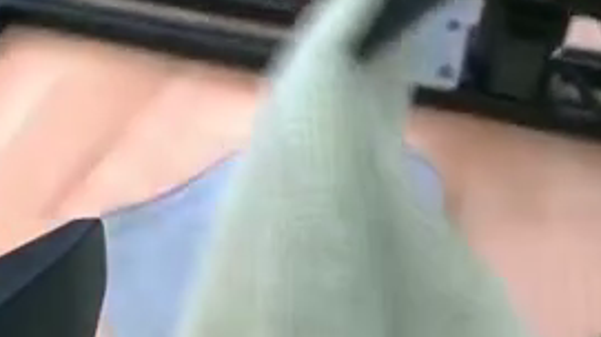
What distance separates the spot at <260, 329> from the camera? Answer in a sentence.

In this image, the depth of the spot at <260, 329> is roughly 131 millimetres.

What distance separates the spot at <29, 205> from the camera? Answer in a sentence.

In this image, the depth of the spot at <29, 205> is roughly 412 millimetres.

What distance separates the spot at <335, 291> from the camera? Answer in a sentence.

In this image, the depth of the spot at <335, 291> is roughly 130 millimetres.

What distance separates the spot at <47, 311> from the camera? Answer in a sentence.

In this image, the depth of the spot at <47, 311> is roughly 87 millimetres.

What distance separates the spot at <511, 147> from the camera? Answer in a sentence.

In this image, the depth of the spot at <511, 147> is roughly 450 millimetres.

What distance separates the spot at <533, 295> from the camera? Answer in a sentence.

In this image, the depth of the spot at <533, 295> is roughly 379 millimetres.

